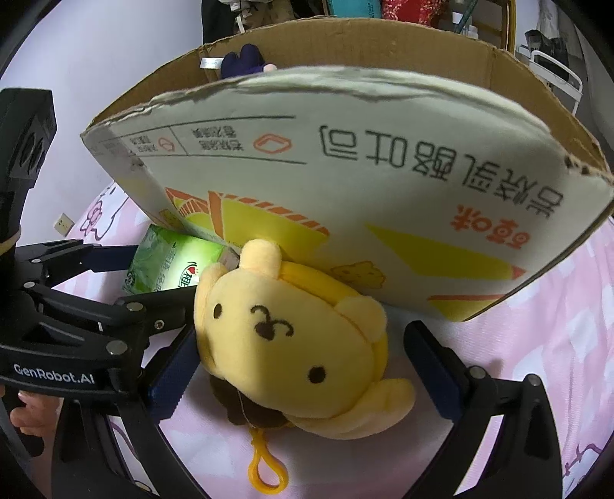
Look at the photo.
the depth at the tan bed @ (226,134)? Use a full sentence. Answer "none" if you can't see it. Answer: none
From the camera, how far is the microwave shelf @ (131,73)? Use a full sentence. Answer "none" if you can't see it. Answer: none
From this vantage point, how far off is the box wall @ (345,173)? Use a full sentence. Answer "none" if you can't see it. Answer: The estimated depth of the box wall @ (345,173) from the camera is 51mm.
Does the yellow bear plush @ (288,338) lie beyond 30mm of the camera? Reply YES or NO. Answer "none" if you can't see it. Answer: YES.
